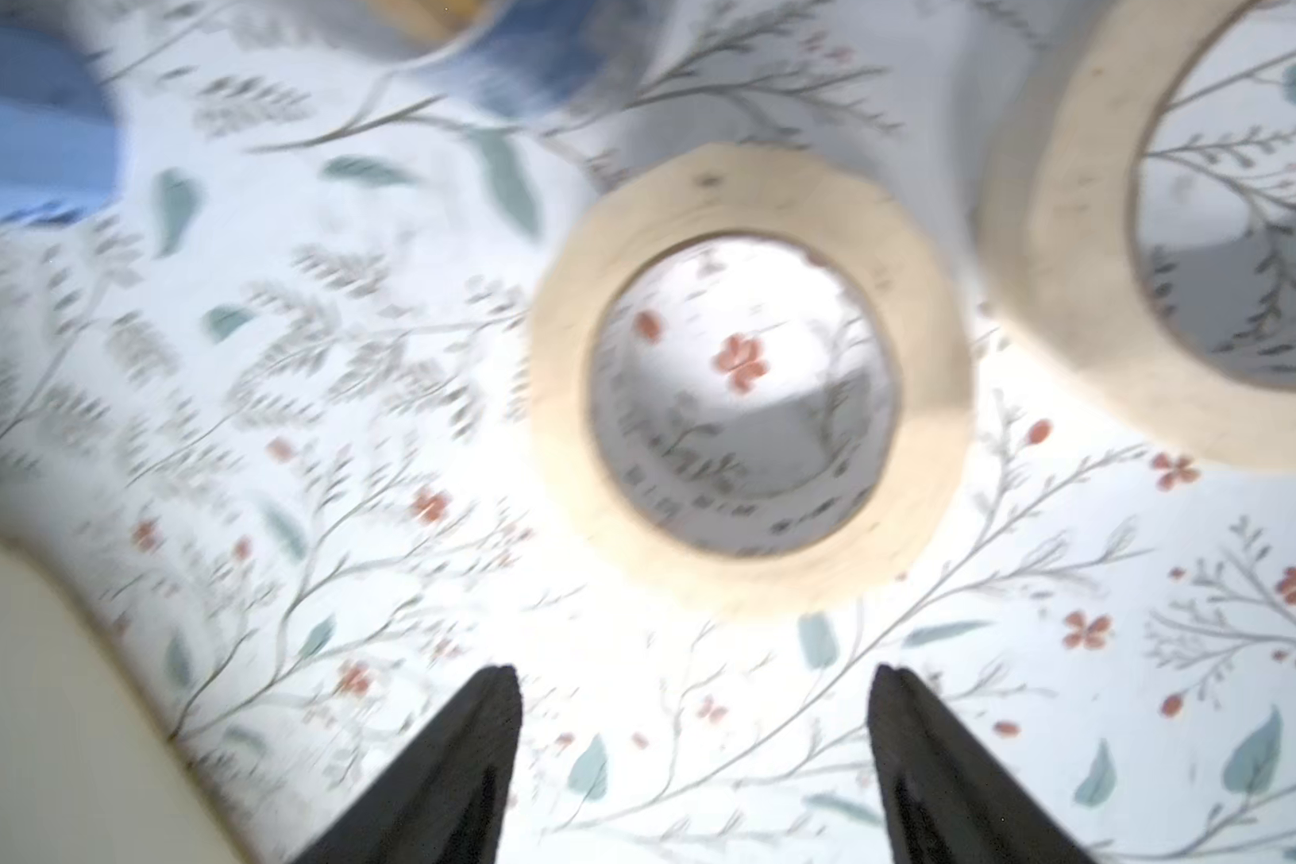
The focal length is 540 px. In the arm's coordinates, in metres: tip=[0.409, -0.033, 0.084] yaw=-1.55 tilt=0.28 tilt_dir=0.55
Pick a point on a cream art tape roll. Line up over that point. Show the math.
Cream art tape roll: at (751, 369)
Spot straight below the gripper: (735, 541)
Offset right in the image ≈ 0.001 m
Offset up in the image ≈ 0.039 m
Image right, in the arm's axes = (cos(yaw), sin(yaw)) = (cos(-1.55), sin(-1.55)) = (0.021, -1.000)
Image up, in the arm's axes = (-sin(yaw), cos(yaw)) = (1.000, 0.021)
Move = offset right × image right + offset up × image up = 0.001 × (0.021, -1.000) + 0.039 × (1.000, 0.021) = (0.039, 0.000) m
Goal = tip + move = (0.409, -0.033) + (0.039, 0.000) = (0.448, -0.033) m
Length of the move = √(0.039² + 0.000²) = 0.039 m
Lined up before moving (within 0.02 m)? 0.039 ≥ 0.02, so no
